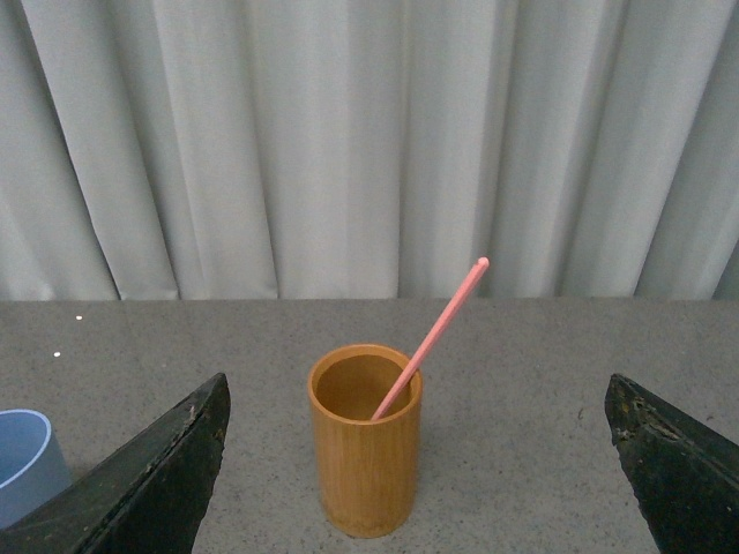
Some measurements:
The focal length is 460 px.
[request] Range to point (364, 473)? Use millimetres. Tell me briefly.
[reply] Maybe 313 millimetres.
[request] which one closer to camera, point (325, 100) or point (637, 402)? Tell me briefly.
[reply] Point (637, 402).
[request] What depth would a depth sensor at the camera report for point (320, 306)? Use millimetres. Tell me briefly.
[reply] It's 629 millimetres away.
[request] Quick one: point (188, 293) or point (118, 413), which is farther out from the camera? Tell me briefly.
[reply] Point (188, 293), I'd say.
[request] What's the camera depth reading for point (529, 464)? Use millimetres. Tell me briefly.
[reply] The camera is 409 millimetres from point (529, 464).
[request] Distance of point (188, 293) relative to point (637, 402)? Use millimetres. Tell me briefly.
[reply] Around 648 millimetres.
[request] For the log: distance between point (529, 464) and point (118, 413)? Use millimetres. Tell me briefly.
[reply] 402 millimetres
